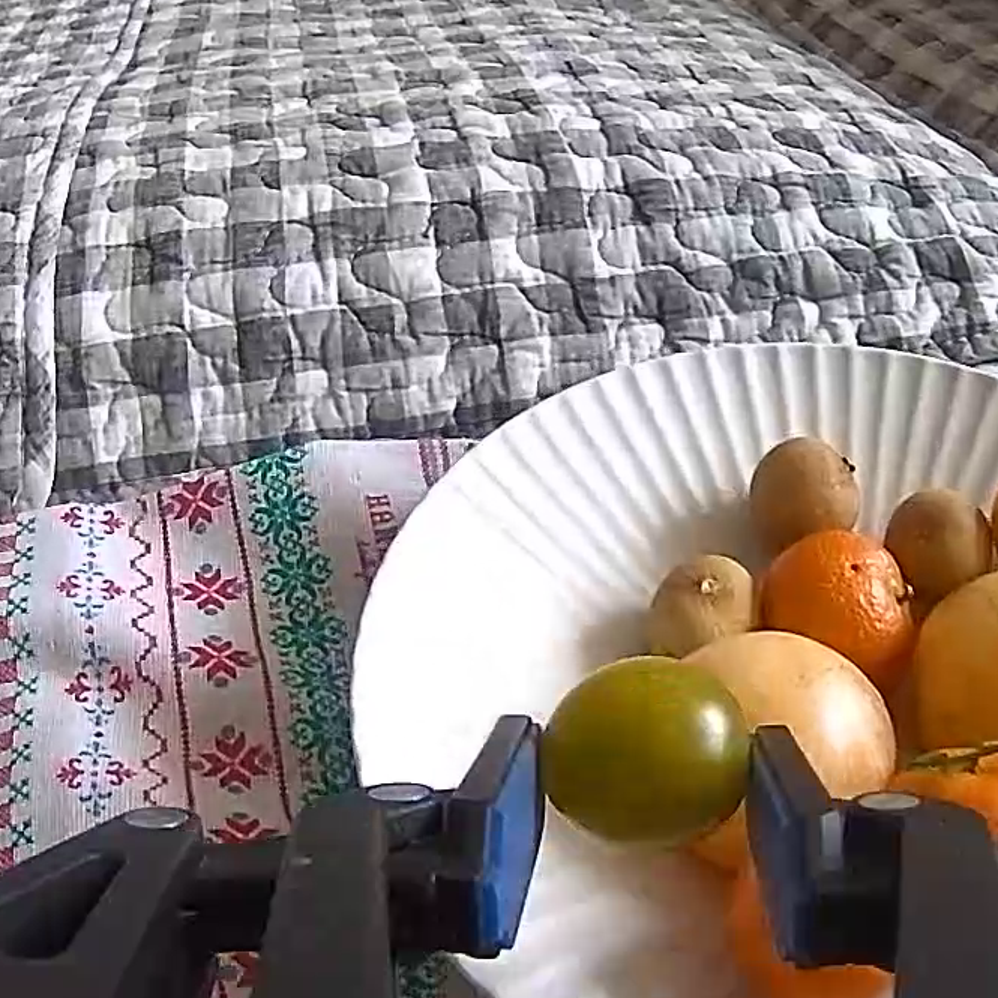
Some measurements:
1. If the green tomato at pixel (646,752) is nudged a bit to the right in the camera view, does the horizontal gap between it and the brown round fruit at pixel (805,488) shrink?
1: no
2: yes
2: yes
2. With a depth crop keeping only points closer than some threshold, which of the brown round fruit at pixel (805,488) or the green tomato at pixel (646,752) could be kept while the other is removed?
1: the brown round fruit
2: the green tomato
2: the green tomato
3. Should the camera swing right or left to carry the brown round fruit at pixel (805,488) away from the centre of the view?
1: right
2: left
2: left
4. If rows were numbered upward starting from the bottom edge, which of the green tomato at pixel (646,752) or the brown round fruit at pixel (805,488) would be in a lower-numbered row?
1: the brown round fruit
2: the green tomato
2: the green tomato
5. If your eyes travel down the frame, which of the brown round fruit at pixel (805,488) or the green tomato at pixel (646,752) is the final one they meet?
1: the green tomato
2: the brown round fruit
1: the green tomato
